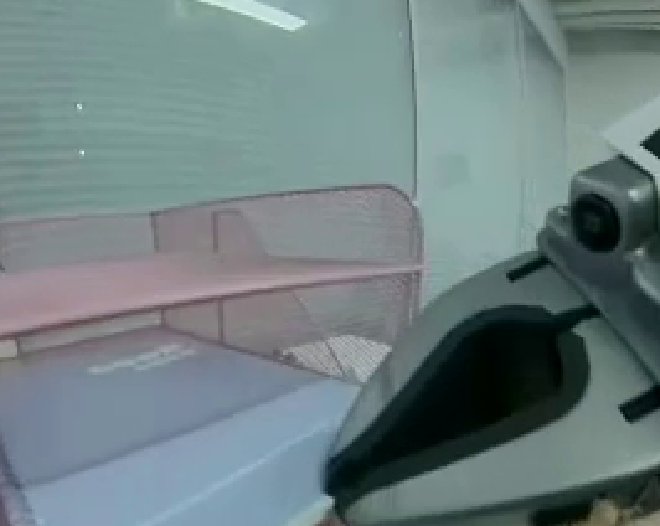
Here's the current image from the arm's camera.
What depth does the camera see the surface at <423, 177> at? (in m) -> 1.232
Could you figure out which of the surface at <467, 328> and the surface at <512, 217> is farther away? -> surface at <512, 217>
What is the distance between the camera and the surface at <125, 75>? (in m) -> 0.576
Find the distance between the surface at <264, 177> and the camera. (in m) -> 0.793
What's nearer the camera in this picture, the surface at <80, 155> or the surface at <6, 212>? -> surface at <6, 212>
